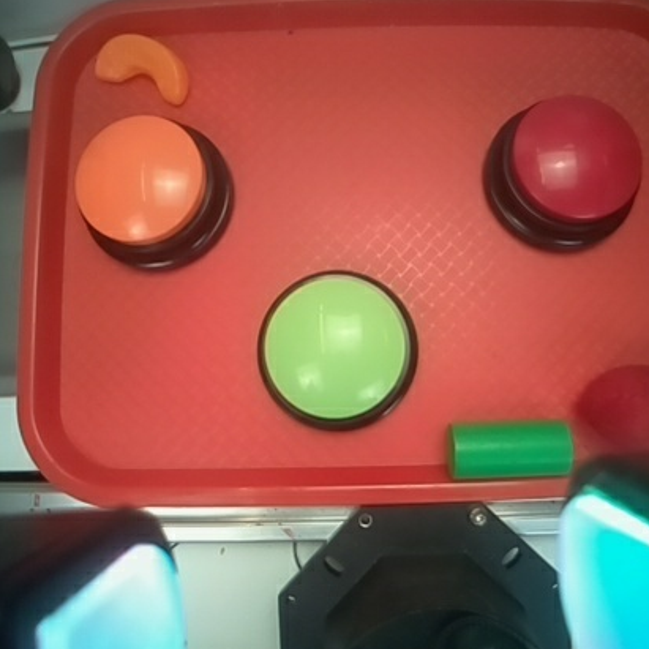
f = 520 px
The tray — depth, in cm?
29.0
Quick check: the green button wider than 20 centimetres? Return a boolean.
false
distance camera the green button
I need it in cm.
26.0
